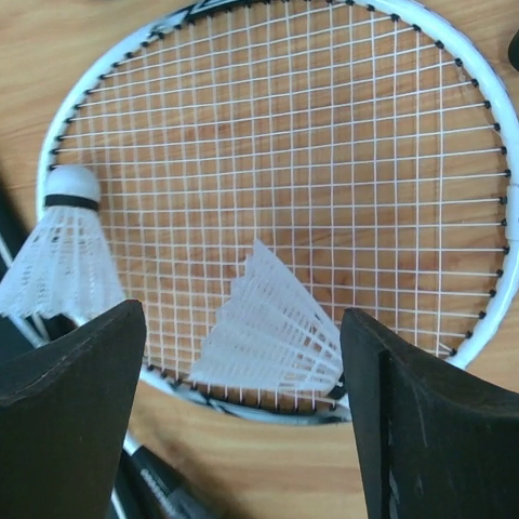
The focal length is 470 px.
Operator: If the lattice-skirted shuttlecock near column 62, row 280 is pushed straight away from the white-framed racket near column 300, row 124, which way does the lattice-skirted shuttlecock near column 62, row 280 slide in the image, right or left?
Robot: Left
Operator: Which would survive longer if the image were gradually cropped from the right: the white-framed racket near column 300, row 124 or the lattice-skirted shuttlecock near column 62, row 280?
Robot: The lattice-skirted shuttlecock
